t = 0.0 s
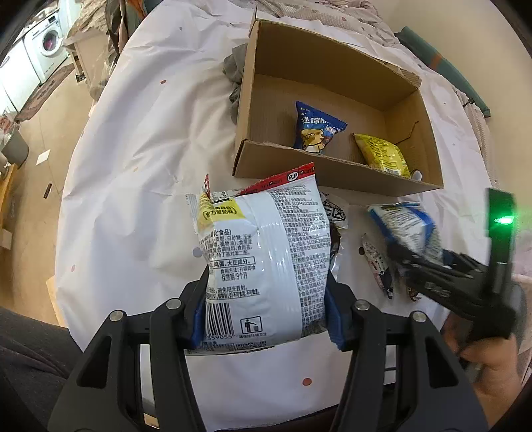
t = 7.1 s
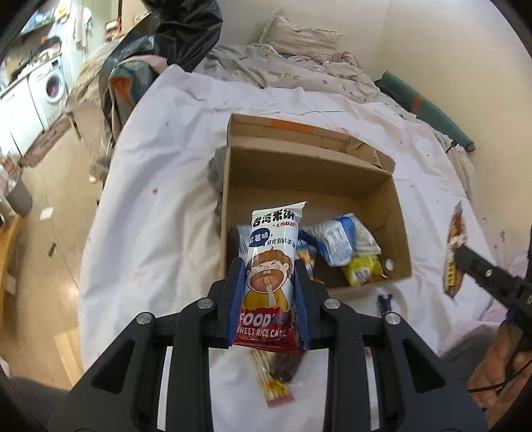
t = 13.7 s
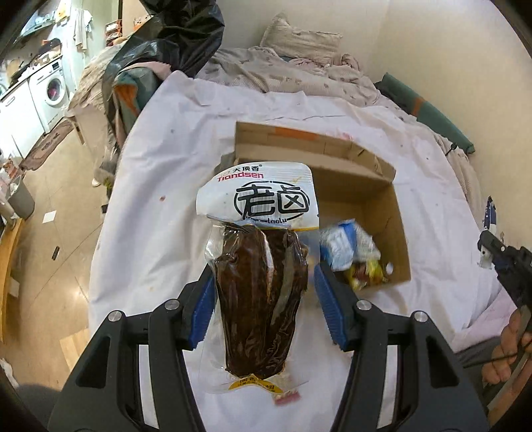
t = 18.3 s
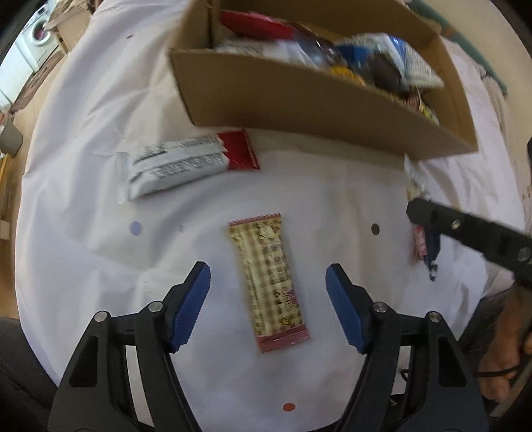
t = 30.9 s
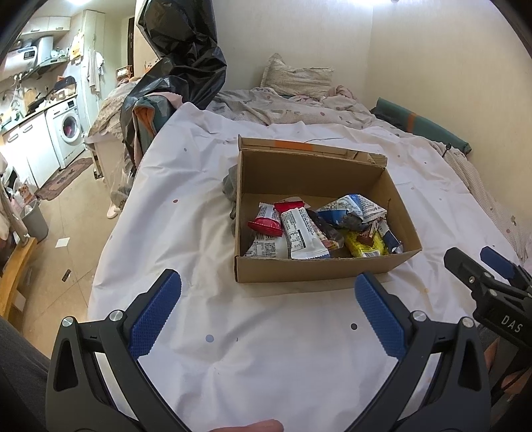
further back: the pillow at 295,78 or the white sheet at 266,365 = the pillow
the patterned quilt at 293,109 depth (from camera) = 934 millimeters
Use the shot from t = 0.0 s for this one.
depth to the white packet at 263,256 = 81 millimeters
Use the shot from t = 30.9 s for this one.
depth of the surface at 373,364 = 190 millimeters
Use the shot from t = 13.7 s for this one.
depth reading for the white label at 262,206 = 110 millimeters
